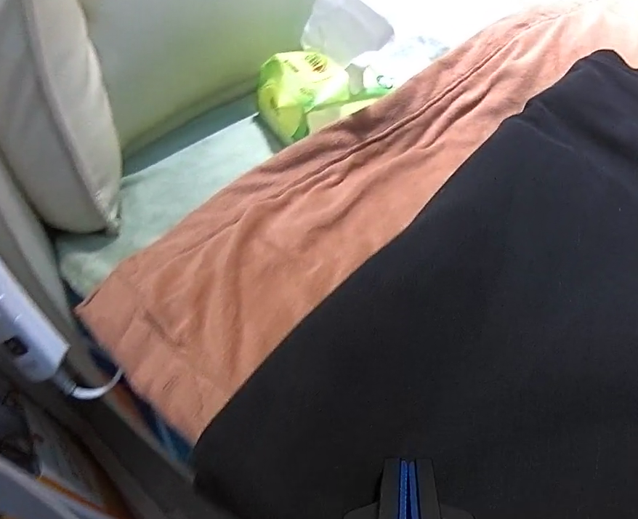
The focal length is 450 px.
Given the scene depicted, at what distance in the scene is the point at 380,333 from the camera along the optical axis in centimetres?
14.1

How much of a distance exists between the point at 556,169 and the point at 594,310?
0.248ft

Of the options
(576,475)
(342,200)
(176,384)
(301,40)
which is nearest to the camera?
(576,475)

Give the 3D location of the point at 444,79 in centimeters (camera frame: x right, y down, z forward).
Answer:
(9.8, -15.7, 34.9)

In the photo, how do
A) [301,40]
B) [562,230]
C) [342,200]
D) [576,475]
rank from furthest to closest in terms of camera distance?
[301,40], [342,200], [562,230], [576,475]

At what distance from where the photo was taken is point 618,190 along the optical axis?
17.6 cm

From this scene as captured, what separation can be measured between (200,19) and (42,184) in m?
0.179

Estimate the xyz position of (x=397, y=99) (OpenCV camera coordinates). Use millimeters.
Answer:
(56, -127, 329)

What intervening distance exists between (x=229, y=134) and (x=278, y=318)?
231mm

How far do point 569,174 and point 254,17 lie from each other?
0.308 m

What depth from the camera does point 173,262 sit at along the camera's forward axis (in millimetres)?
262

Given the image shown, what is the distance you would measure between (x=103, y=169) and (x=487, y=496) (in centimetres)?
29.5

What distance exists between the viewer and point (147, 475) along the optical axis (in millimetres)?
577

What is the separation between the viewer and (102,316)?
239 mm

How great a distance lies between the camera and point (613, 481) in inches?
4.10

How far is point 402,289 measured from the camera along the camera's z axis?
0.494 ft

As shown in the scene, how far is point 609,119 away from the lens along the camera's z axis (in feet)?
0.684

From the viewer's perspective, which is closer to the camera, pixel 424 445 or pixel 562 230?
pixel 424 445

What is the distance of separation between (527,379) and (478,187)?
8.6cm

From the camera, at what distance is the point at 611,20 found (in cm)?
36.9

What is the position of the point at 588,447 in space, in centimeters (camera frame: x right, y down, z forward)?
(8.4, 5.7, 11.2)

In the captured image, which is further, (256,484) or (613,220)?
(613,220)

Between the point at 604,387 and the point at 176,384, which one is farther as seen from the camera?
the point at 176,384
